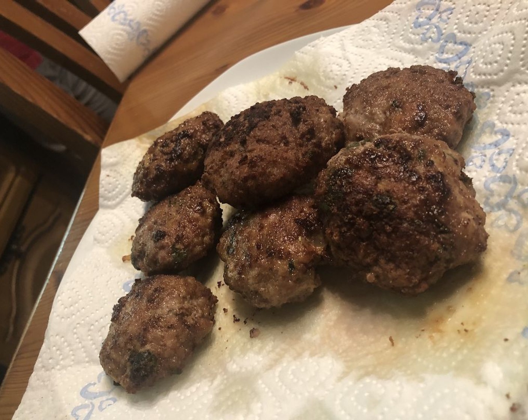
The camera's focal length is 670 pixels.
What's the grasp width for the browned meat patty at <401, 210>?
[1] 7.1 cm
[2] 37.1 cm
[3] 21.4 cm
[4] 12.4 cm
[1]
Estimate depth: the browned meat patty at <401, 210>.
[1] 54.2 cm
[2] 29.9 cm
[3] 16.5 cm
[4] 9.1 cm
[2]
